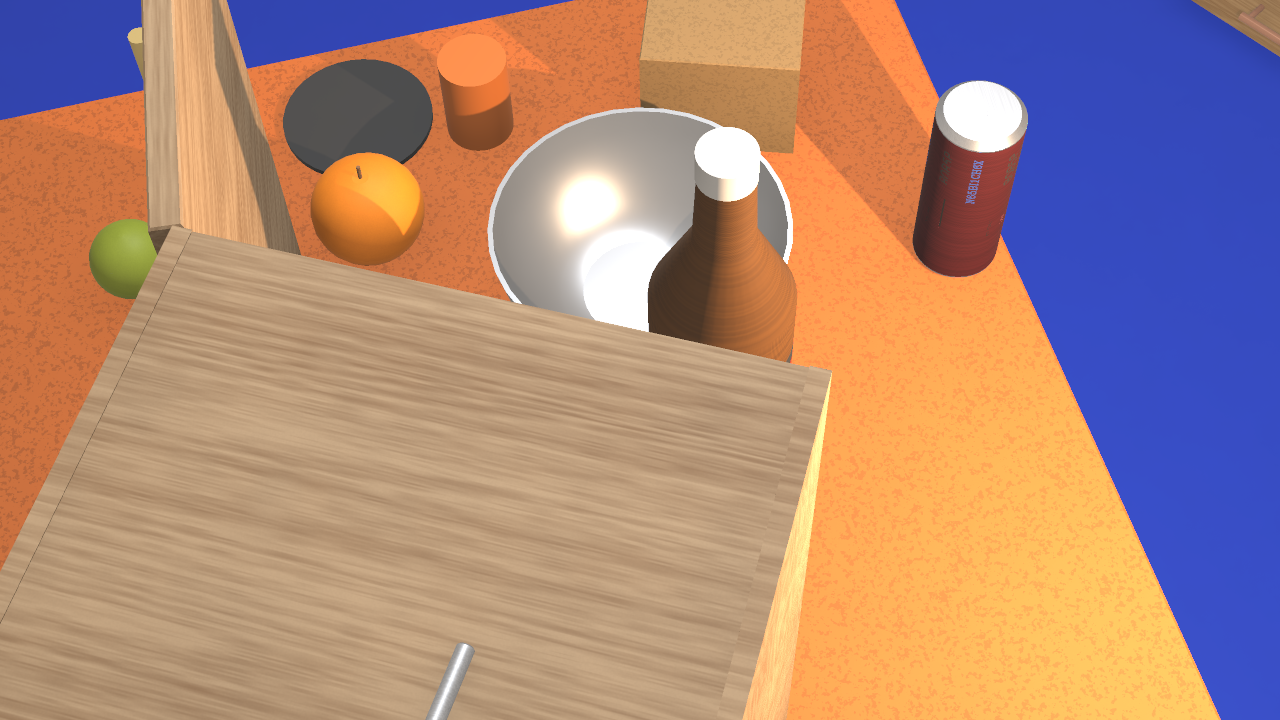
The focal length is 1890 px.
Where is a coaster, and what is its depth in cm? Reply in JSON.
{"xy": [357, 113], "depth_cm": 126.0}
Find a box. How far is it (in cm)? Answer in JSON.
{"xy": [726, 64], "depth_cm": 117.3}
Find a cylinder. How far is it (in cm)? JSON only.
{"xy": [475, 91], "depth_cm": 119.6}
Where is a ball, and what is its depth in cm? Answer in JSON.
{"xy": [122, 257], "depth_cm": 114.9}
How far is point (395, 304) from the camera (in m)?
0.724
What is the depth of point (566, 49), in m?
1.292
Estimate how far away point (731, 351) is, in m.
0.710
